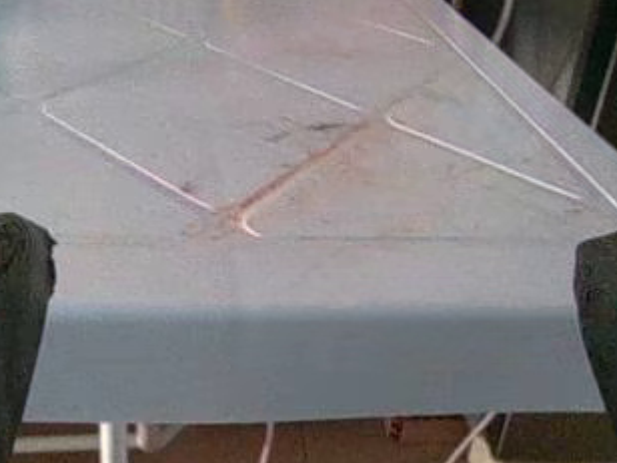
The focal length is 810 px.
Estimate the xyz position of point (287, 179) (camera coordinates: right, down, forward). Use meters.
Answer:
(-0.008, -0.019, 0.287)

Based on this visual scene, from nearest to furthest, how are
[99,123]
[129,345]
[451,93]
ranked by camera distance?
[129,345]
[99,123]
[451,93]

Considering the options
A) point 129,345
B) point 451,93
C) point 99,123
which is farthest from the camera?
point 451,93

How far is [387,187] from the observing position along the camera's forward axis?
0.29 metres

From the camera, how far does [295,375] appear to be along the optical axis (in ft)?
0.78

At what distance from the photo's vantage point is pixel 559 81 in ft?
2.84

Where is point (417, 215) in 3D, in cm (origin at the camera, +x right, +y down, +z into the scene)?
(3.6, -0.6, 27.7)

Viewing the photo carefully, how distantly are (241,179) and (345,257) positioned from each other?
0.06 metres

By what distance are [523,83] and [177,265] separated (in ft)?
0.79

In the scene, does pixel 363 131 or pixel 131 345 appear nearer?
pixel 131 345

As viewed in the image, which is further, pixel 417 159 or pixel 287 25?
pixel 287 25

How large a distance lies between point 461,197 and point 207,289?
0.11 m

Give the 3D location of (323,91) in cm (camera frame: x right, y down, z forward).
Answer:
(0.6, -6.3, 36.2)

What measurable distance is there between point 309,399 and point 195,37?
228 mm

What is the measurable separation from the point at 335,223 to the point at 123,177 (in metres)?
0.07

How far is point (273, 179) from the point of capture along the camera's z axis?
285mm

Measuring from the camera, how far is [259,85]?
360mm

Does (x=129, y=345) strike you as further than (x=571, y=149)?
No

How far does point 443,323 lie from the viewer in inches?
9.44

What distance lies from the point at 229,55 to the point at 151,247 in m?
0.18

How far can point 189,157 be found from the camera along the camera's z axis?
29.2 centimetres

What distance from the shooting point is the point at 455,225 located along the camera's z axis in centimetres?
27.6

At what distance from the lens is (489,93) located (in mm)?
390
